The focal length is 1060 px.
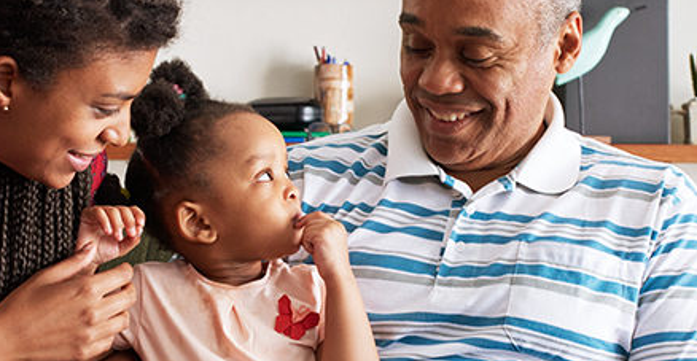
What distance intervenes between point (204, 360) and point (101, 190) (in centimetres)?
31

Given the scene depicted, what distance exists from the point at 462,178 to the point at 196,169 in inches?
18.6

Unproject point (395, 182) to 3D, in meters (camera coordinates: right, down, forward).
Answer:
(0.07, 0.00, 1.69)

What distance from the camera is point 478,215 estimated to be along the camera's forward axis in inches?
64.5

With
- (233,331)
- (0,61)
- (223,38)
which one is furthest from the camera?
(223,38)

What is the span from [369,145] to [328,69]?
5.81 ft

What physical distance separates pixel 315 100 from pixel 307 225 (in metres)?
2.04

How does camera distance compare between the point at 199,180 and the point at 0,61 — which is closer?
the point at 0,61

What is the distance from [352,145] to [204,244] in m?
0.39

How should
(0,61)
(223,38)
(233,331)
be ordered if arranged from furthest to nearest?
(223,38) > (233,331) > (0,61)

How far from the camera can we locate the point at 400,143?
172 cm

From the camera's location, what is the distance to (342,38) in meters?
3.75

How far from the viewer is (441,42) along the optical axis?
164 centimetres

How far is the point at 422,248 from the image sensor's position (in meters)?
1.61

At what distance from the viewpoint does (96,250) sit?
56.3 inches

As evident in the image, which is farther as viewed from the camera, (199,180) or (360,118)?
(360,118)

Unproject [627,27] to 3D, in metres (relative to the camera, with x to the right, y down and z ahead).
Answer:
(0.93, -0.51, 3.70)

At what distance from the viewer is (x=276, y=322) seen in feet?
4.88

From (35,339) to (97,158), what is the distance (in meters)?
0.35

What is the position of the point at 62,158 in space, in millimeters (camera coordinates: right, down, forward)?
(-338, -27, 1234)

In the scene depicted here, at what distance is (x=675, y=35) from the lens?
385 cm

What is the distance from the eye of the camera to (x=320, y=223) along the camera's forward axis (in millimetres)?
1481
